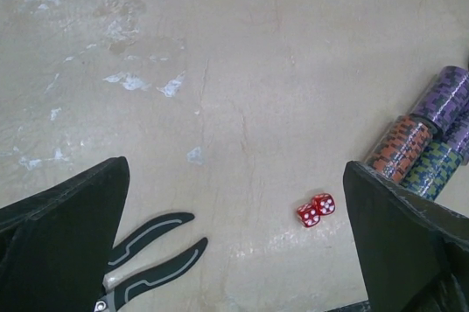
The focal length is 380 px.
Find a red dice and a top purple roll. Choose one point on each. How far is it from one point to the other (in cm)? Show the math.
Red dice: pixel (322, 202), depth ≈ 37.4 cm
Top purple roll: pixel (446, 97), depth ≈ 38.0 cm
Offset across the image ≈ 16.4 cm
Depth offset = 38.0 - 37.4 = 0.6 cm
Total distance = sqrt(offset across the image^2 + depth offset^2) = sqrt(16.4^2 + 0.6^2) = 16.4 cm
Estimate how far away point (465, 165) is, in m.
0.389
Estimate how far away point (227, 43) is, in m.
0.377
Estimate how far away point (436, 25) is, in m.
0.424
